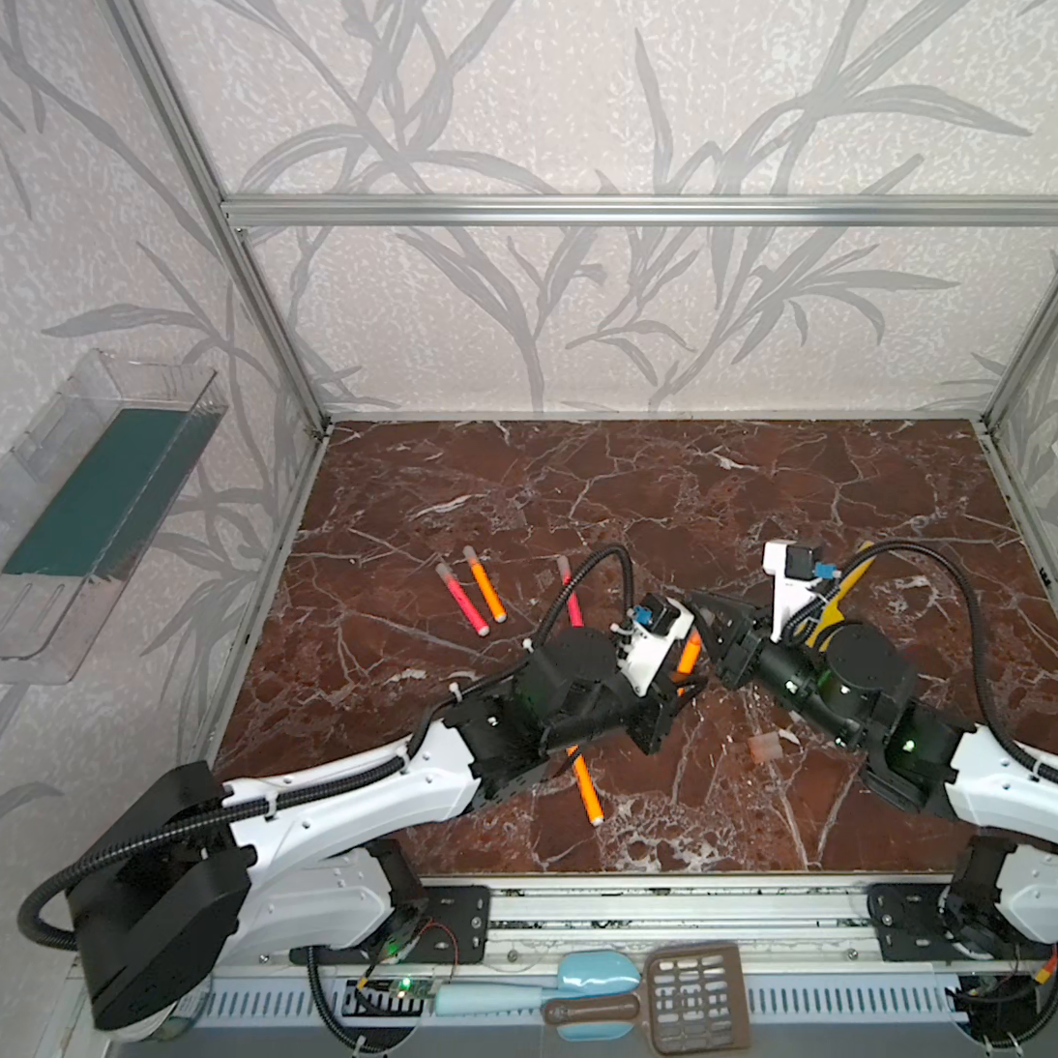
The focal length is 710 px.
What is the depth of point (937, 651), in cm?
96.0
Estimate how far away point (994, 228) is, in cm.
101.5
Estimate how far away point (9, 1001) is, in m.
0.661
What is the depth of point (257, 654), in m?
0.964
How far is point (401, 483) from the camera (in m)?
1.150
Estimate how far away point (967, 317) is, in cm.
114.0
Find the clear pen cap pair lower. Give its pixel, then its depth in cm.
(765, 748), 86.8 cm
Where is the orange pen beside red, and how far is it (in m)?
(471, 554), 1.051 m
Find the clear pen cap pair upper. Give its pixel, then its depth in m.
(762, 750), 0.869 m
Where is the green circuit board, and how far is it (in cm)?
(366, 997), 73.3 cm
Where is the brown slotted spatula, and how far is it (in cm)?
(693, 1000), 71.5 cm
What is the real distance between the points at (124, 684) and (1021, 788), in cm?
91.1
